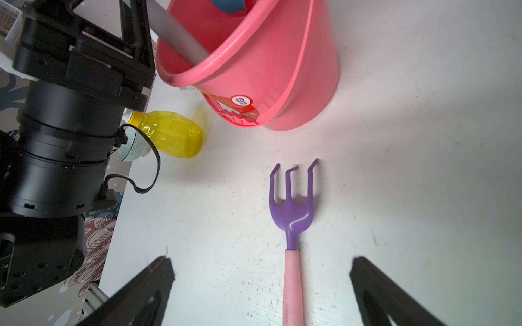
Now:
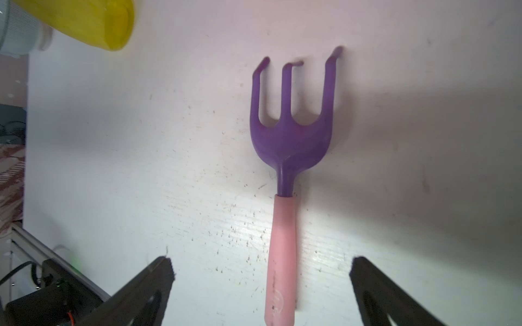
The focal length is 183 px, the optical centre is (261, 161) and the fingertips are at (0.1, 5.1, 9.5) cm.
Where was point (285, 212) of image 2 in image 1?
[292, 261]
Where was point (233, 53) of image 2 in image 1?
[259, 161]
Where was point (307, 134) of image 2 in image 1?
[302, 209]
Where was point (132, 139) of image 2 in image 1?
[194, 213]
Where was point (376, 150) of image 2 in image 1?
[343, 218]
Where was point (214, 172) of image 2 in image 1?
[247, 235]
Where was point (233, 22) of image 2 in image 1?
[259, 145]
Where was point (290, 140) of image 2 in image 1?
[293, 212]
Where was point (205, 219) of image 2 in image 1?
[240, 272]
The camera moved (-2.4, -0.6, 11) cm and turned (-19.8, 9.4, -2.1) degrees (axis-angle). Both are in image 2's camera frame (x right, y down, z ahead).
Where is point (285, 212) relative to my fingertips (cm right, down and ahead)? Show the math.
In image 1: (292, 261)
Lens distortion: small
Corrected for the turn = (292, 261) rotated by (19.8, -9.4, 2.1) degrees = (258, 189)
Disparity in x = 258 - 285 = -27 px
Pixels from centre = 258 - 261 = -3 px
Depth = (focal length · move right - pixels from centre · move ahead) / disparity = (183 · (-2.4) - (-3) · 11) / (-27) = (-439.2 - (-33)) / (-27) = -406.2 / (-27) = 15.0 cm
Right of the camera ≈ 1.9 cm
Down from the camera ≈ 3.9 cm
From the fingertips = (right, down, depth) - fingertips = (1.9, 3.9, 15.0) - (0.1, 5.1, 9.5) = (1.8, -1.2, 5.5) cm
Would closing now pinch that exact spot? no
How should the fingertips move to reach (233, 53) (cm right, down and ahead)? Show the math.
In image 1: (259, 161)
Lens distortion: small, but non-square pixels can throw off triangulation
Estimated depth ≈ 18.6 cm
Right of the camera ≈ -2.9 cm
Down from the camera ≈ -10.2 cm
From the fingertips = (right, down, depth) - fingertips = (-2.9, -10.2, 18.6) - (0.1, 5.1, 9.5) = (-3.0, -15.3, 9.1) cm
Would closing now pinch that exact spot? no
